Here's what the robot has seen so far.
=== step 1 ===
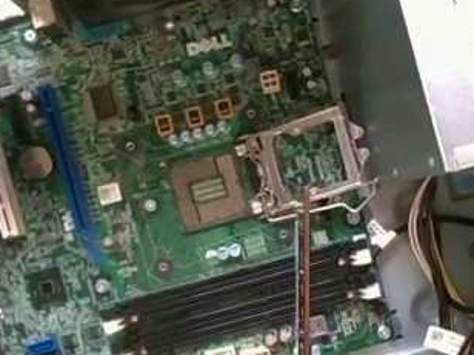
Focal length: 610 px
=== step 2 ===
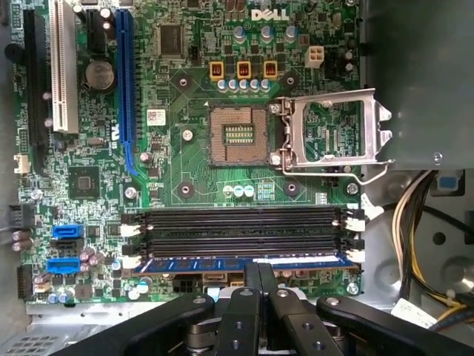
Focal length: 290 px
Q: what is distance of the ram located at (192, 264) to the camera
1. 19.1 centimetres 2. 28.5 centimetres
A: 1. 19.1 centimetres
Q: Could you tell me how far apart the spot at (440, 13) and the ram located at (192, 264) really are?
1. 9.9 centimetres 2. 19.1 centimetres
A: 2. 19.1 centimetres
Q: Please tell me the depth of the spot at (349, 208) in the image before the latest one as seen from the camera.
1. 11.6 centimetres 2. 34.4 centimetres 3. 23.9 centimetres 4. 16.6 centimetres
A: 2. 34.4 centimetres
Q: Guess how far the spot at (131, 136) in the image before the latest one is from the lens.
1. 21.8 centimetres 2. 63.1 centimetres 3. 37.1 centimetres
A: 3. 37.1 centimetres
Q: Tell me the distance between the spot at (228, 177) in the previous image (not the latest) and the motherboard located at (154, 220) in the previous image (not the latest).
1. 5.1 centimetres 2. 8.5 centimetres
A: 1. 5.1 centimetres
